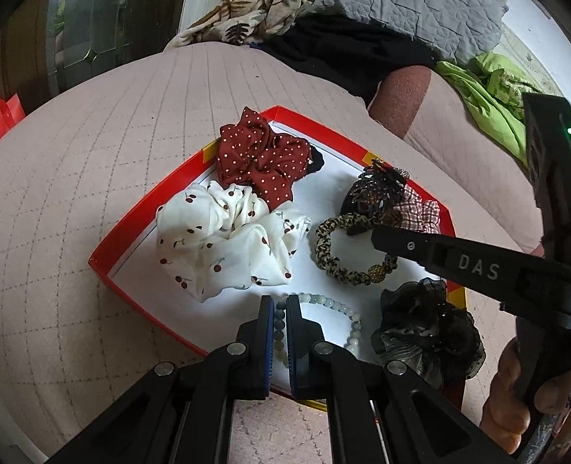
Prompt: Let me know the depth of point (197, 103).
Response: 27.0 cm

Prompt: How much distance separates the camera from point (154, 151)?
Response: 19.0 cm

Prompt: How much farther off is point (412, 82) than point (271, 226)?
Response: 30.6 cm

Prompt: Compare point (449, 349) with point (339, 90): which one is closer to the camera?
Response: Point (449, 349)

